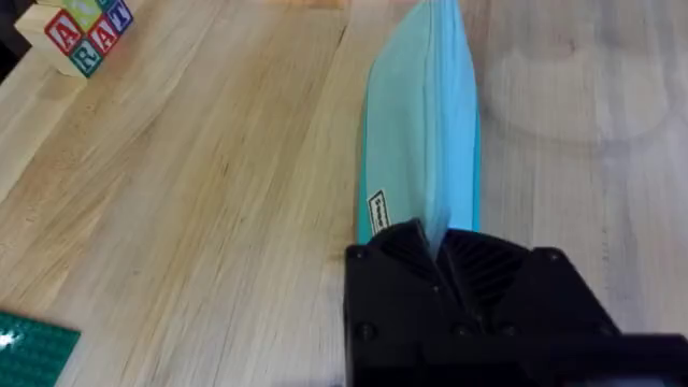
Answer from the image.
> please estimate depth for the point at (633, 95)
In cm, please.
32.0 centimetres
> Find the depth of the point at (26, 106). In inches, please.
14.5 inches
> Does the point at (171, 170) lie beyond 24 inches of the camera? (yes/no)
no
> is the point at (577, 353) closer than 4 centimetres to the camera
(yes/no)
no
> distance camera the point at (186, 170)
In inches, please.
12.6 inches
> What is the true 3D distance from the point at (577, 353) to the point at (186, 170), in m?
0.299 metres
